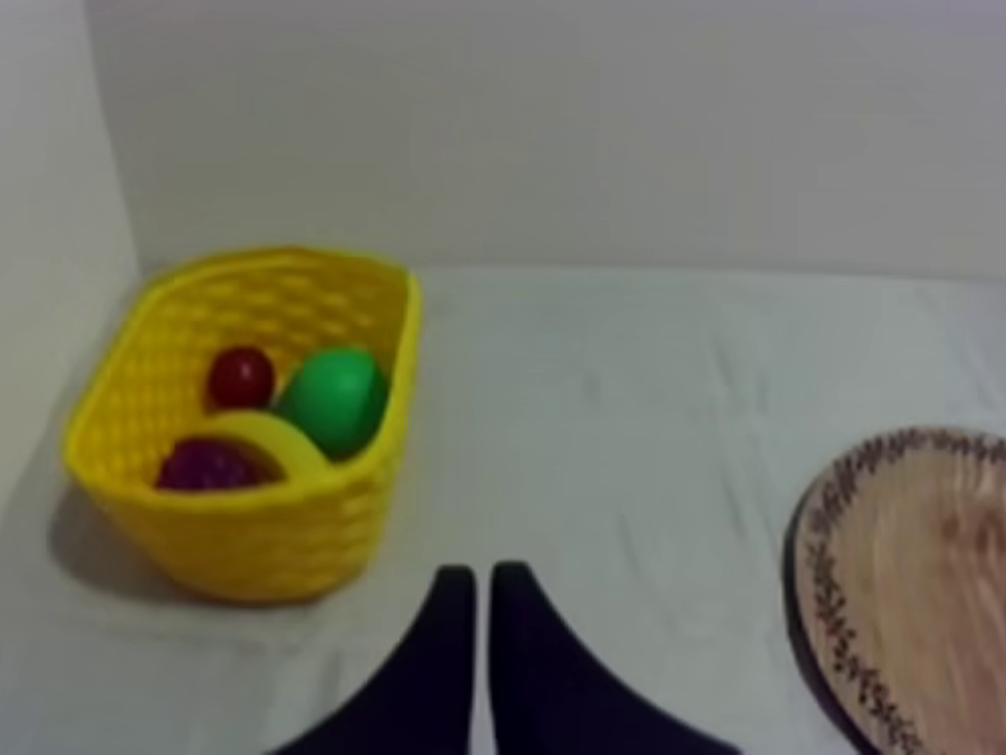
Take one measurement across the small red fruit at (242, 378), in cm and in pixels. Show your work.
True size ≈ 4.4 cm
Edge pixels: (209, 378), (274, 378)
Apparent size = 274 − 209 = 65 px
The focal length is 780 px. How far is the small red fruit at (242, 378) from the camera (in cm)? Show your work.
Distance = focal length × true size ÷ apparent size = 780 × 4.4 ÷ 65 = 52.8 cm
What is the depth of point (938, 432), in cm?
48.5
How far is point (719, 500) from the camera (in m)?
0.464
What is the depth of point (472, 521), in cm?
46.4
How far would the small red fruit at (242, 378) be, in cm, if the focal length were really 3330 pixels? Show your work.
Distance = focal length × true size ÷ apparent size = 3330 × 4.4 ÷ 65 = 225.4 cm
